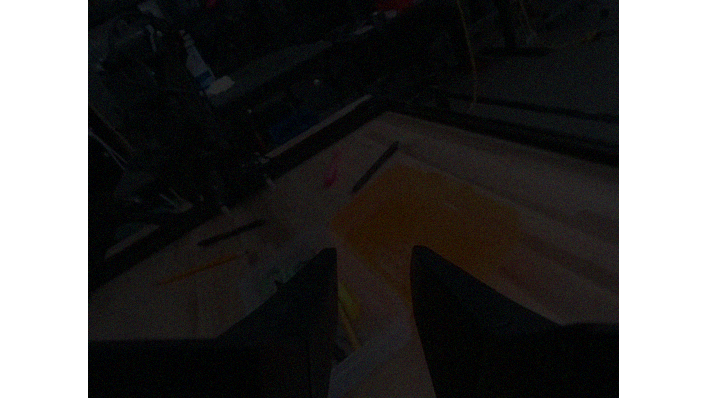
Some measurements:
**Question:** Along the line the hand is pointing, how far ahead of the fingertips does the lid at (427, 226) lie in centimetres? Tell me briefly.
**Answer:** Approx. 28.9 centimeters.

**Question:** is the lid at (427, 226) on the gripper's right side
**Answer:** Yes.

